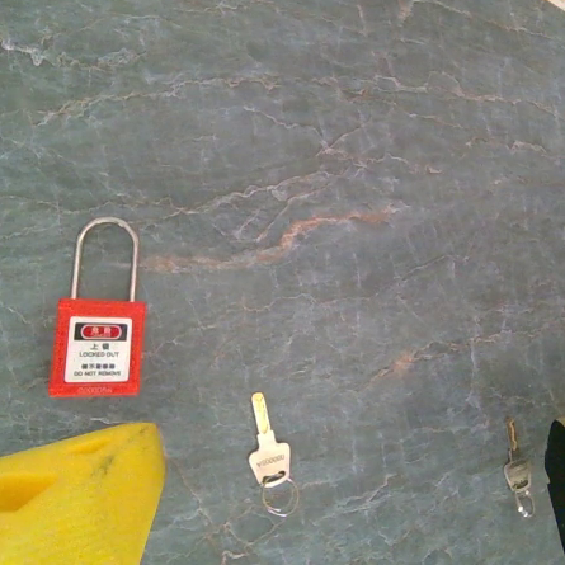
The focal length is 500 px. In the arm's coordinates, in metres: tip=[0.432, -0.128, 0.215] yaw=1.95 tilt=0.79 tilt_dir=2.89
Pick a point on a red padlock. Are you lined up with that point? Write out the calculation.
Red padlock: at (100, 333)
Where the gripper would land if lowered vertically: (167, 380)
Error right in the picture ≈ -0.034 m
Error up in the picture ≈ 0.024 m
Picture right, in the arm's axes = (cos(yaw), sin(yaw)) = (cos(1.95), sin(1.95)) = (-0.370, 0.929)
Picture up, in the arm's axes = (-sin(yaw), cos(yaw)) = (-0.929, -0.370)
Move = error right × picture right + error up × picture up = -0.034 × (-0.370, 0.929) + 0.024 × (-0.929, -0.370) = (-0.010, -0.040) m
Goal = tip + move = (0.432, -0.128) + (-0.010, -0.040) = (0.422, -0.168) m
Distance to move = √((-0.010)² + (-0.040)²) = 0.041 m
Lined up (within 0.02 m)? 0.041 ≥ 0.02, so no
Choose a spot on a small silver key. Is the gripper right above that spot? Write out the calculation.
Small silver key: at (518, 469)
Where the gripper would land if lowered vertically: (167, 380)
Error right in the picture ≈ 0.249 m
Error up in the picture ≈ -0.077 m
Picture right, in the arm's axes = (cos(yaw), sin(yaw)) = (cos(1.95), sin(1.95)) = (-0.370, 0.929)
Picture up, in the arm's axes = (-sin(yaw), cos(yaw)) = (-0.929, -0.370)
Move = error right × picture right + error up × picture up = 0.249 × (-0.370, 0.929) + (-0.077) × (-0.929, -0.370) = (-0.021, 0.260) m
Goal = tip + move = (0.432, -0.128) + (-0.021, 0.260) = (0.411, 0.132) m
Distance to move = √((-0.021)² + 0.260²) = 0.261 m
Lined up (within 0.02 m)? 0.261 ≥ 0.02, so no
